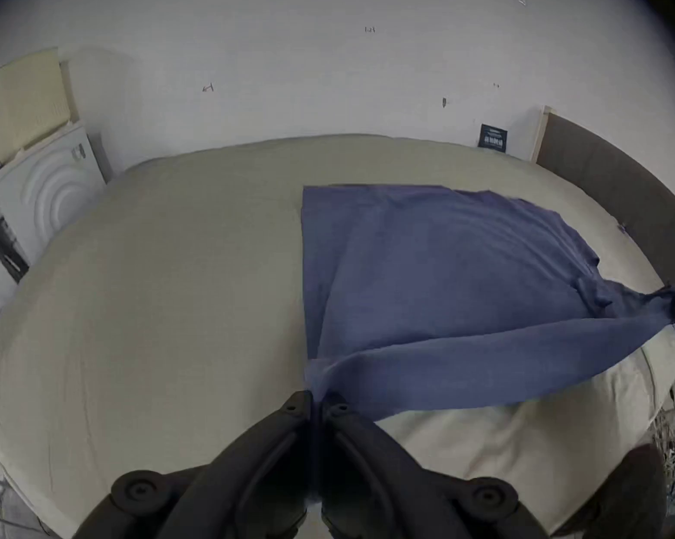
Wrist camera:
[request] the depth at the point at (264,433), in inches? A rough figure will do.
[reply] 3 inches
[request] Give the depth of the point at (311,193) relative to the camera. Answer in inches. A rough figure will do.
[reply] 17 inches
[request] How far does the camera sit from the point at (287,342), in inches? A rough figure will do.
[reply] 9 inches
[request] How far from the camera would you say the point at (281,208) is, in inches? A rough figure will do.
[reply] 16 inches
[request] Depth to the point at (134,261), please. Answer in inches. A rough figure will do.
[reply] 12 inches
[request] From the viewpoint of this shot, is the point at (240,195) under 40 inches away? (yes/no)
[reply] Yes
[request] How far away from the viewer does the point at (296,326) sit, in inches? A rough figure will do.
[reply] 9 inches
